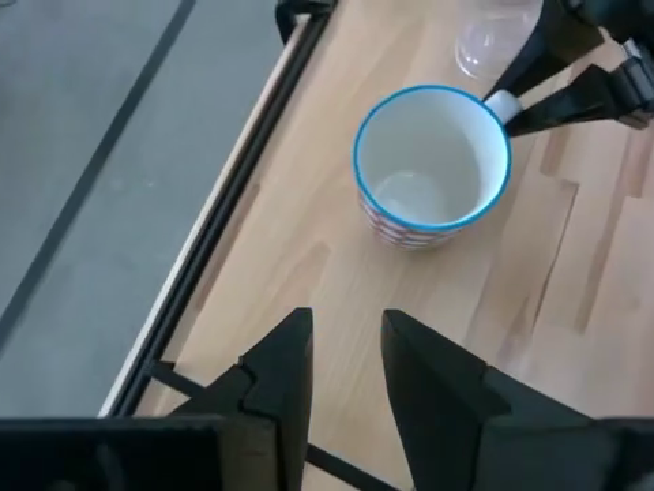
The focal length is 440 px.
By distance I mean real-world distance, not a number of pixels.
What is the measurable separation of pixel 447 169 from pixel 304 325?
8.45 inches

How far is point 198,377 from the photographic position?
34.3 centimetres

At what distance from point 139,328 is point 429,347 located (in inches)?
61.16

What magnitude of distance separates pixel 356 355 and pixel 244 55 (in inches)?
65.96

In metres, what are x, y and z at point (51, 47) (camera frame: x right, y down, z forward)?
(-1.286, -0.924, 1.989)

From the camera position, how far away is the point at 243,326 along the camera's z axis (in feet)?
1.144

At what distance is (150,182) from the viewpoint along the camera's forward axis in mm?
1640

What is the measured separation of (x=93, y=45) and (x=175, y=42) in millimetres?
424

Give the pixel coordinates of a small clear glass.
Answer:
(488, 40)

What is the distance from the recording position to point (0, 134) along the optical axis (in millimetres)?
1879

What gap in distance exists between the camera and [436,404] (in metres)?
0.075

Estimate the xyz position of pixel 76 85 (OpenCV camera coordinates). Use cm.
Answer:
(-109.6, -70.2, 187.8)

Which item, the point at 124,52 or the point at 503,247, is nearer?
the point at 503,247

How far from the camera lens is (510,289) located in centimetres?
46.3

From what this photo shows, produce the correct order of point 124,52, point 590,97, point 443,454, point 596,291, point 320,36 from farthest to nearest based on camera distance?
1. point 124,52
2. point 320,36
3. point 596,291
4. point 590,97
5. point 443,454

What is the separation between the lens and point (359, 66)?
0.404 meters

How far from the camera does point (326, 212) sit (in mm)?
366
